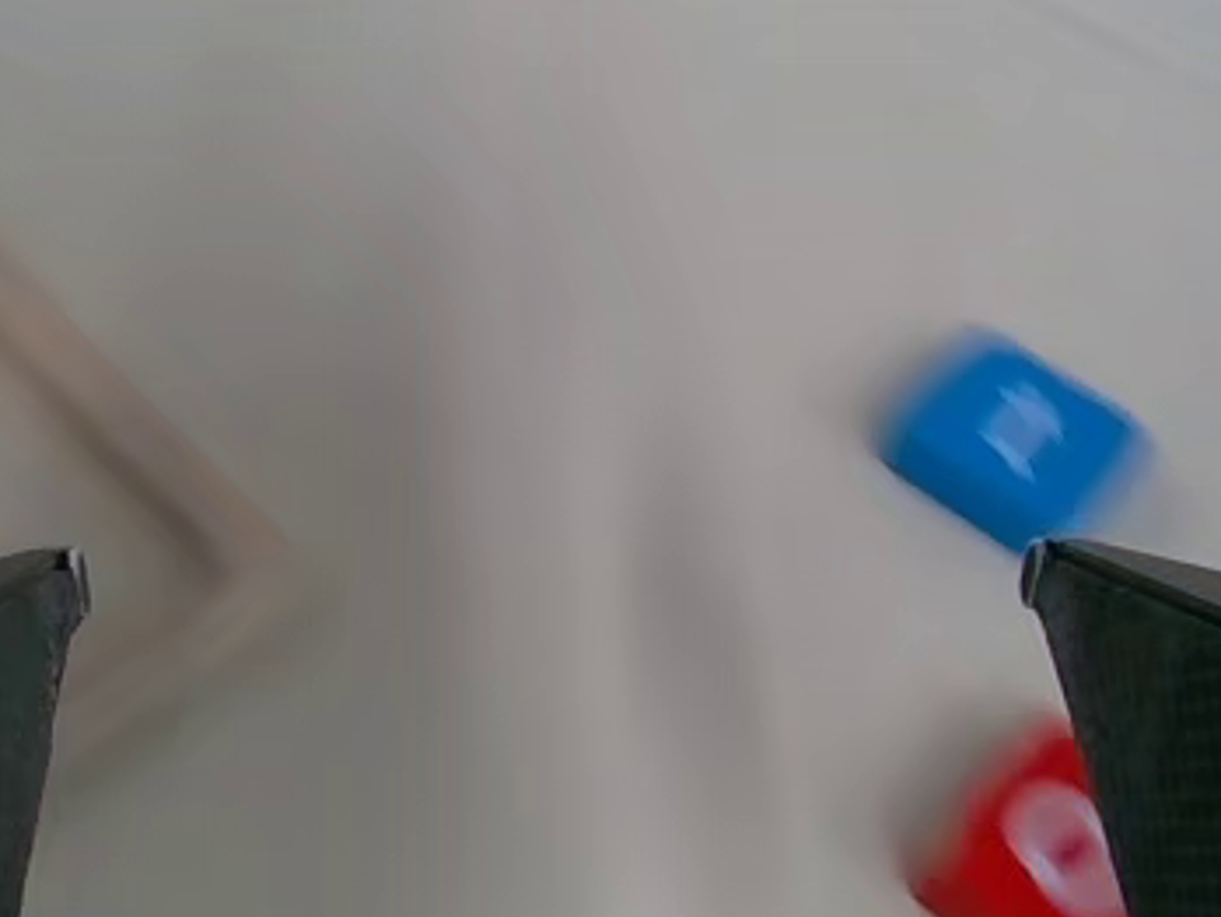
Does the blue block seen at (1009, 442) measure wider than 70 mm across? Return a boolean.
False
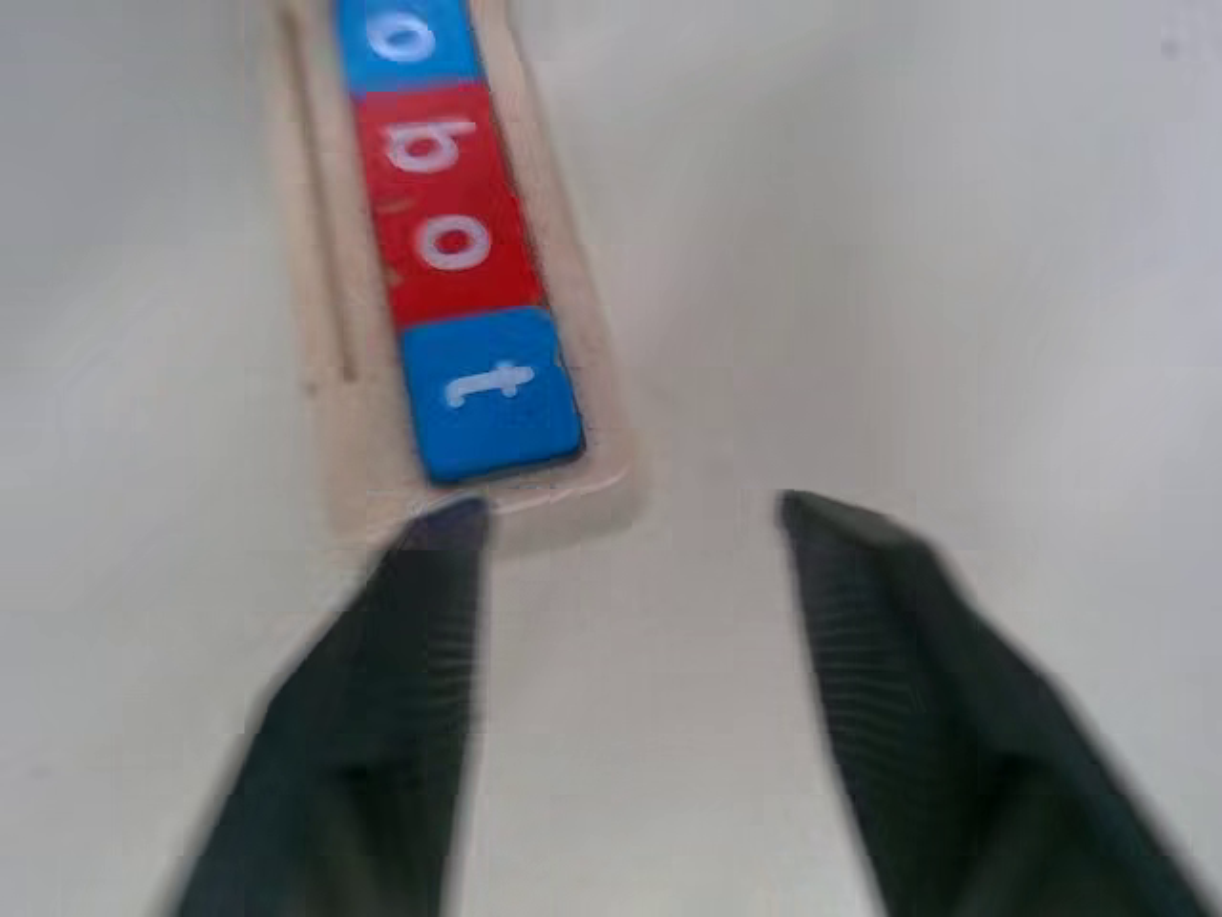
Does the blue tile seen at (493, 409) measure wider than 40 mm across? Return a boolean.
False
